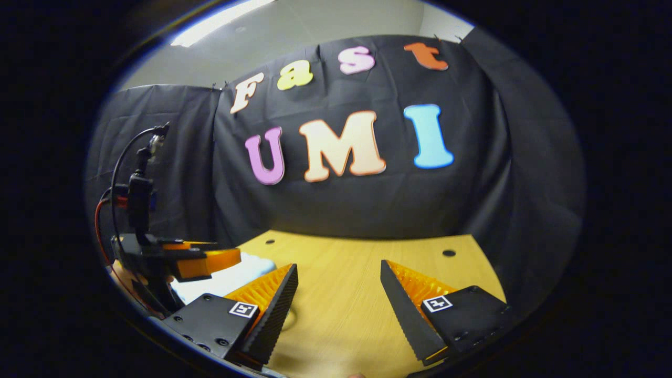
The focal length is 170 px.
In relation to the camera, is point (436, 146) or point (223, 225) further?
point (223, 225)

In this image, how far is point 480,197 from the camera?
58.3 centimetres

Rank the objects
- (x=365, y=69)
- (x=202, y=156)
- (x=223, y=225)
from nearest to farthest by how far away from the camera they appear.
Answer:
(x=365, y=69), (x=202, y=156), (x=223, y=225)

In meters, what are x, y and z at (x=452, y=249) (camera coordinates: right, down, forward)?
(0.459, 0.257, 0.523)

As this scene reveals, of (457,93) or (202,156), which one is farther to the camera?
(202,156)

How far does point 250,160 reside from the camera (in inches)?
33.09

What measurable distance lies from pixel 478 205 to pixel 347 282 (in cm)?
70.4

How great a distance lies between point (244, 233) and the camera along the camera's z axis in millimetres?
996

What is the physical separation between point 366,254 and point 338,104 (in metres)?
0.752

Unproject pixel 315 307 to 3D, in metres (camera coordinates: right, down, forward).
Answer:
(-0.063, 0.365, 0.365)

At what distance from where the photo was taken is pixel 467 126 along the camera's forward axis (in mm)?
534

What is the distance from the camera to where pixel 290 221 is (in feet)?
2.808

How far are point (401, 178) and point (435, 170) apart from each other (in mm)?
158

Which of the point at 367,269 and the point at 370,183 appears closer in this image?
the point at 367,269

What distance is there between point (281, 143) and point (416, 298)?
0.854m

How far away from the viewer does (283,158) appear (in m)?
0.785

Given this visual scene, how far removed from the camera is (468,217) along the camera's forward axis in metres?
0.619

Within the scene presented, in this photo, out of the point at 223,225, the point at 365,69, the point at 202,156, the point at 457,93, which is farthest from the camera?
the point at 223,225

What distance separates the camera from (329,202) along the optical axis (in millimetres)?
769

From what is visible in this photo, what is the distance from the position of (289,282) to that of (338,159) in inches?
25.61

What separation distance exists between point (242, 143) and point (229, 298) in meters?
1.015

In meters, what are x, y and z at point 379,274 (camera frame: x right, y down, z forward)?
(0.139, 0.308, 0.487)

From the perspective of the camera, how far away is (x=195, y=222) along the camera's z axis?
0.824 metres
